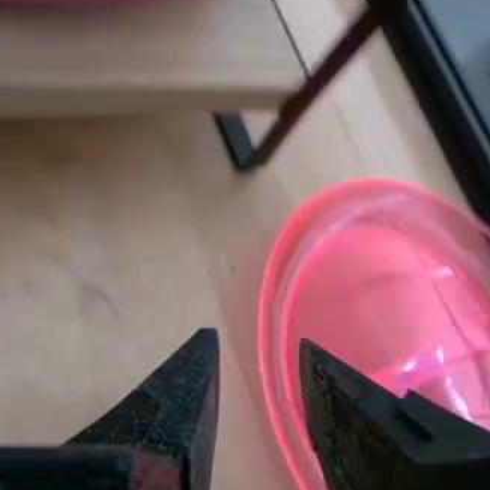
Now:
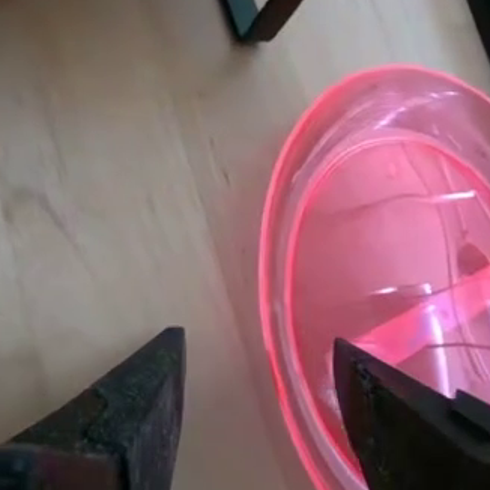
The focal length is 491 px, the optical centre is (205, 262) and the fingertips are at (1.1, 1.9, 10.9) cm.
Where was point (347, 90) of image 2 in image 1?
[325, 199]
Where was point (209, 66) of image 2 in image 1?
[217, 189]
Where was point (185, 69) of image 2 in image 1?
[200, 193]
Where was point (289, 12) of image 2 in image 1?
[276, 144]
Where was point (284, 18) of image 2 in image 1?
[272, 148]
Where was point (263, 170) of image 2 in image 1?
[260, 262]
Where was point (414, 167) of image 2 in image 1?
[389, 252]
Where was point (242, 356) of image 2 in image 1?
[252, 411]
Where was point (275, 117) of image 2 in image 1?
[268, 222]
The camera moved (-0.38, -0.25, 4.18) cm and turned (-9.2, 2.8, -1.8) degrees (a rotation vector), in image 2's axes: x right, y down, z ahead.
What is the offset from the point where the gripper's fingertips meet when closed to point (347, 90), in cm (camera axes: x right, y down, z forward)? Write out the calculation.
Match in image 1: (325, 199)
Lens distortion: small
Without the rotation = (325, 199) rotated by (9.2, -2.8, 1.8) degrees = (307, 121)
Disparity in x = 307 - 347 = -40 px
Pixels from centre = 307 - 205 = 102 px
Depth = (focal length * move right - pixels from centre * move ahead) / disparity = (491 * (-0.38) - 102 * 4.18) / (-40) = (-186.58 - 426.36) / (-40) = -612.94 / (-40) = 15.3 cm
Right of the camera = (x - centre x) * depth / focal length = (347 - 205) * 15.3 / 491 = 4.4 cm
Down from the camera = (y - centre y) * depth / focal length = (90 - 262) * 15.3 / 491 = -5.4 cm
Offset = (right, down, depth) - fingertips = (4.4, -5.4, 15.3) - (1.1, 1.9, 10.9) = (3.3, -7.3, 4.4) cm
Between the fingers? no
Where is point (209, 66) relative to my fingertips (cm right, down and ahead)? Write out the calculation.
Match in image 1: (217, 189)
Lens distortion: small
Without the rotation = (217, 189) rotated by (9.2, -2.8, 1.8) degrees = (197, 106)
Disparity in y = 106 - 66 = 40 px
Pixels from centre = 106 - 262 = -156 px
Depth = (focal length * move down - pixels from centre * move ahead) / disparity = (491 * (-0.25) - (-156) * 4.18) / 40 = (-122.75 - (-652.08)) / 40 = 529.33 / 40 = 13.2 cm
Right of the camera = (x - centre x) * depth / focal length = (209 - 205) * 13.2 / 491 = 0.1 cm
Down from the camera = (y - centre y) * depth / focal length = (66 - 262) * 13.2 / 491 = -5.3 cm
Offset = (right, down, depth) - fingertips = (0.1, -5.3, 13.2) - (1.1, 1.9, 10.9) = (-1.0, -7.2, 2.3) cm
Between the fingers? no
